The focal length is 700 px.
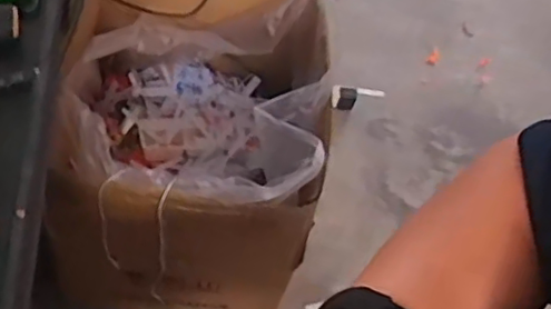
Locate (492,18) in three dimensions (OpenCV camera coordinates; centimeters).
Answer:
(54.9, -34.8, 186.7)

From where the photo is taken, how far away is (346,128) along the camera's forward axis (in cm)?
150.8

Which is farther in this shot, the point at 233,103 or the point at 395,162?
the point at 395,162

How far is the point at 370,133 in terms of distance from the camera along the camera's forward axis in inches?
59.96

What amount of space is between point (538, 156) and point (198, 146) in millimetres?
720

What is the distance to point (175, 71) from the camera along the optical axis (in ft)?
3.817

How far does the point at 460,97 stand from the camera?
161.2cm

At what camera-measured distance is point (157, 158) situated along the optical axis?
3.469 feet

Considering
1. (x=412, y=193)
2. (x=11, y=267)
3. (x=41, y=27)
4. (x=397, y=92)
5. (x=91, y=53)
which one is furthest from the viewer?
(x=397, y=92)

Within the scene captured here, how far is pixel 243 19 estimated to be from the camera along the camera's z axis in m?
1.075

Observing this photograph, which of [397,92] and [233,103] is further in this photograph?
[397,92]

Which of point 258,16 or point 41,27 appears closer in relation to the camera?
point 41,27

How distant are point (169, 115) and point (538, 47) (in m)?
1.135

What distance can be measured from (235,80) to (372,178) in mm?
408

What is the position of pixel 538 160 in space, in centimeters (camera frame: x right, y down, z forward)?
(14.1, 0.3, 39.9)

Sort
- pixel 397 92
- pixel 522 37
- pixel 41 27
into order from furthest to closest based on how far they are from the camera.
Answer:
pixel 522 37, pixel 397 92, pixel 41 27

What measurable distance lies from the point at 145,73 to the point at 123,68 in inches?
1.99

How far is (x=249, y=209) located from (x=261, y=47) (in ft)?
1.100

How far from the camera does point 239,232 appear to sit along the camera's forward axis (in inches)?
34.89

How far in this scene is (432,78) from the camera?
5.328 ft

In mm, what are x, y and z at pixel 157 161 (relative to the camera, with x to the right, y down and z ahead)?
(-179, 11, 1058)

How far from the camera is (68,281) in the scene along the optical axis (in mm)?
1083
